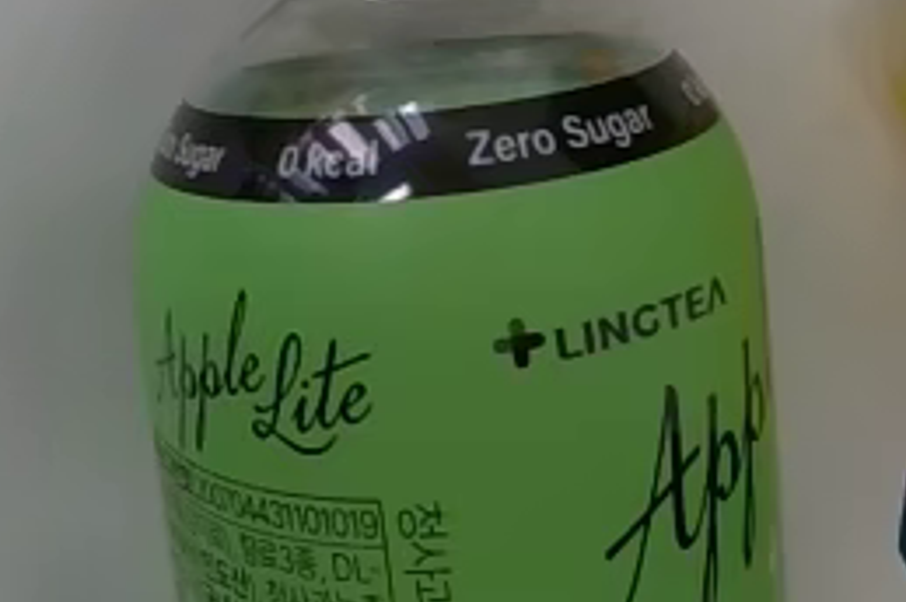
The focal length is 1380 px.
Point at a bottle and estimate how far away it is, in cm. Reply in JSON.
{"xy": [456, 351], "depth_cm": 11.1}
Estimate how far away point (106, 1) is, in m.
0.163
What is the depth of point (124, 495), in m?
0.172
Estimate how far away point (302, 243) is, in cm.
11.4
